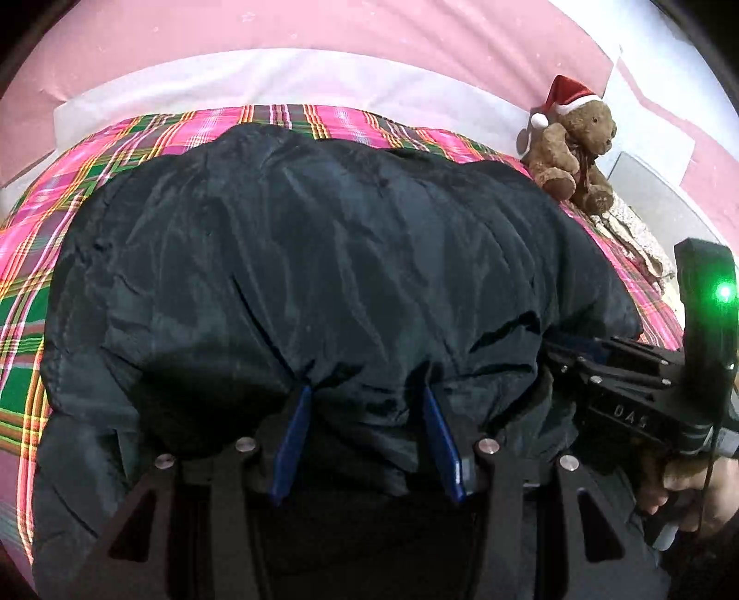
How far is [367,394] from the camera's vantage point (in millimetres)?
103

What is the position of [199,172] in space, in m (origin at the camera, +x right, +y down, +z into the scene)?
(-0.083, -0.071, 0.110)

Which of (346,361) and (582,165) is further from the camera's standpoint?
(582,165)

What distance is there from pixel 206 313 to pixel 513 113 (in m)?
0.959

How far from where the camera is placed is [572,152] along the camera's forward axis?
0.561 m

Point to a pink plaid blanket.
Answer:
[41, 258]

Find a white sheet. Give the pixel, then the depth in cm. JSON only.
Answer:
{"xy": [277, 82], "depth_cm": 45.8}

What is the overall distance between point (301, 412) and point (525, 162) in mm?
995

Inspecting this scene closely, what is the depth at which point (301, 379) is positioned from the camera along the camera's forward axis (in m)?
0.103

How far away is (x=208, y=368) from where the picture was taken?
91mm

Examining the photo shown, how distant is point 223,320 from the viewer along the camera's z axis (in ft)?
0.315

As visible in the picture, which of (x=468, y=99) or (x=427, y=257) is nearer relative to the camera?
(x=427, y=257)

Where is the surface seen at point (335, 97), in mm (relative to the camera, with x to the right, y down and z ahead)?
(-72, -521, 526)

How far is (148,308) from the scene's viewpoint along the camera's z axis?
0.089 meters

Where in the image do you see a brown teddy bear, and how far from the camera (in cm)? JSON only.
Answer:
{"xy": [577, 147], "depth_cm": 55.0}

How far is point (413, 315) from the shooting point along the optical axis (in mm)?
106

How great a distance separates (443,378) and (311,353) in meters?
0.054

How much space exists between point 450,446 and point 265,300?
0.080 m

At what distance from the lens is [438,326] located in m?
0.111

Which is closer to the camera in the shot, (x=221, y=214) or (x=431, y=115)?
(x=221, y=214)
